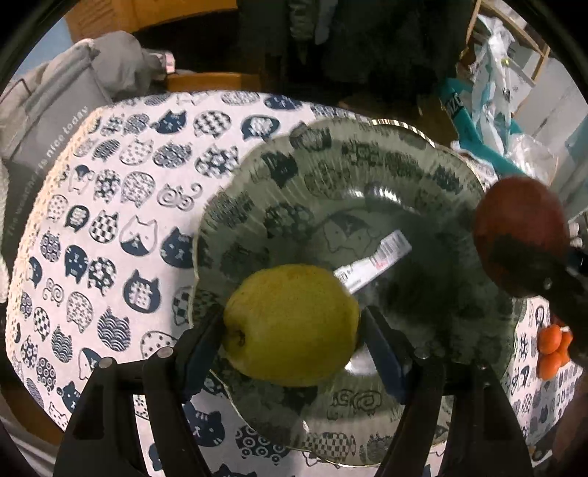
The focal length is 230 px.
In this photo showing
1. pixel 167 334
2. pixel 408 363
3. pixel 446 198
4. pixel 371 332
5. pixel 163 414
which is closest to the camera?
pixel 163 414

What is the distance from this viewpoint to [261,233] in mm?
179

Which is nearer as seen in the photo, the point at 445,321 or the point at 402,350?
the point at 402,350

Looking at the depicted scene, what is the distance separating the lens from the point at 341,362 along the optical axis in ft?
0.30

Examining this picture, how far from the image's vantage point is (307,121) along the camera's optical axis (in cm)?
19.7

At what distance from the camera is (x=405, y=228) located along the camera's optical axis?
0.595 feet

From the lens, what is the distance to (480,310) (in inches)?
5.51

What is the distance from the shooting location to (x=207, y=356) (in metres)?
0.08

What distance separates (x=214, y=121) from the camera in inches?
7.78

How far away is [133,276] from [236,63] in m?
0.64

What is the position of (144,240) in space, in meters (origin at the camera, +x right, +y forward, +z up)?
(-0.130, 0.168, 0.006)

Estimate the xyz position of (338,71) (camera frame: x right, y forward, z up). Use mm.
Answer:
(83, 310, 318)

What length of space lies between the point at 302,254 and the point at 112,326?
17.7cm

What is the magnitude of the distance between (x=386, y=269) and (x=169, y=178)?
210mm

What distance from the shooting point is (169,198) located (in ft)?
0.59

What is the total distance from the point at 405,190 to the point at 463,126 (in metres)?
0.32

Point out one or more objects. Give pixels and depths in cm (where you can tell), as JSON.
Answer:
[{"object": "clear glass plate", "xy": [367, 157]}, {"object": "white label", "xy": [374, 264], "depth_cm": 17.1}, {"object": "yellow-green pear", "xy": [290, 324], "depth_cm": 8.7}]
